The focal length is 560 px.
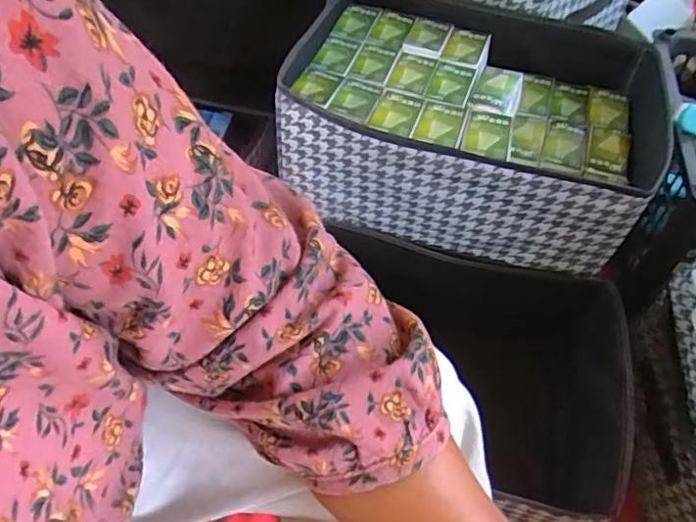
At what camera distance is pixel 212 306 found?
0.760ft

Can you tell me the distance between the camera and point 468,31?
763 mm

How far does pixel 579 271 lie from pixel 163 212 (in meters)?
0.578

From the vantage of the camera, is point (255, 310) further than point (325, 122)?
No

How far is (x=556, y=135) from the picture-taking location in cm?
70.6

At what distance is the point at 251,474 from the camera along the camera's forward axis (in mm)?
320

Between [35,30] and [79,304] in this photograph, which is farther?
[79,304]

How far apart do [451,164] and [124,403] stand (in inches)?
16.25

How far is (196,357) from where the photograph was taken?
242 millimetres

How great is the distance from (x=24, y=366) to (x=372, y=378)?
0.417 feet

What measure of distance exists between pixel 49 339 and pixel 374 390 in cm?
12.4

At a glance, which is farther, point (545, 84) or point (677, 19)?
point (677, 19)

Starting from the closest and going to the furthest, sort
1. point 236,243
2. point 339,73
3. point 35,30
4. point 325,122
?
point 35,30 → point 236,243 → point 325,122 → point 339,73

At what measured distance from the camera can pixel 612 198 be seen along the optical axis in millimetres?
552

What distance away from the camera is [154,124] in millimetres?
187

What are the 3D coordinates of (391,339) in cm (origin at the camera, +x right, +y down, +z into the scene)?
(2.1, 3.8, 26.9)

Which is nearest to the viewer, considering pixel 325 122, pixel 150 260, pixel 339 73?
pixel 150 260

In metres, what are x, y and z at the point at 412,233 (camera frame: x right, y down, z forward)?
(0.081, -0.034, 0.691)

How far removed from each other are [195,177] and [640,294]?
76.2 cm

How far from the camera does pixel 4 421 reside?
0.193m

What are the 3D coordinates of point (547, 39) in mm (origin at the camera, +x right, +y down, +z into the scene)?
(272, -301, 743)

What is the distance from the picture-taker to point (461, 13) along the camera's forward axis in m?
0.764

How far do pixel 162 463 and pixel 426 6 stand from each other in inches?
26.86
